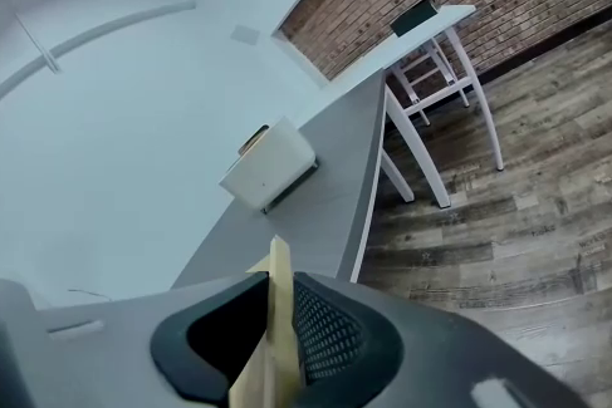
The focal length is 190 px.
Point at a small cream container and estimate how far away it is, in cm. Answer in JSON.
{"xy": [267, 168], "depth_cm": 37.8}
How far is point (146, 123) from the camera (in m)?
0.791
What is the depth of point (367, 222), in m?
0.235
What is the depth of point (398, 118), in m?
0.619
